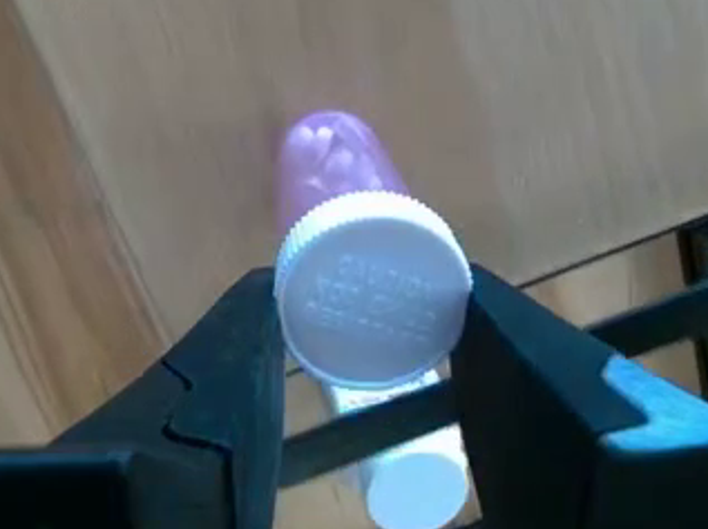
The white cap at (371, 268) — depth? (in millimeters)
94 mm

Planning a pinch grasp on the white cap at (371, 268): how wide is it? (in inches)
1.0 in

